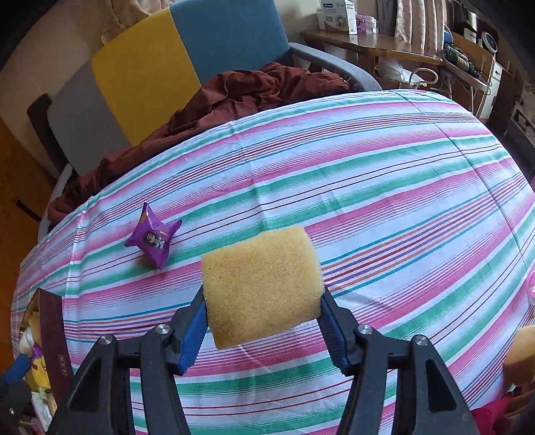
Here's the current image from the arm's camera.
Vertical direction in the photo, the sponge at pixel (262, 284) to the striped cloth at pixel (415, 209): up.
Toward the striped cloth at pixel (415, 209), the maroon cloth at pixel (234, 94) must move in the image in this vertical direction: down.
To bring the striped cloth at pixel (415, 209) to the horizontal middle of the image, push it to the left.
Pushing the sponge to the maroon cloth at pixel (234, 94) moves it, in depth from the camera, farther
Left/right direction to push the striped cloth at pixel (415, 209) to the sponge: left.
